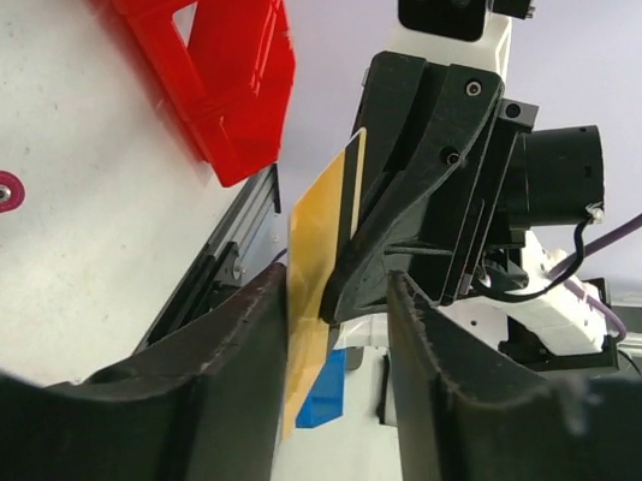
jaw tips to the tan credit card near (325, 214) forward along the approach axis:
1.4 centimetres
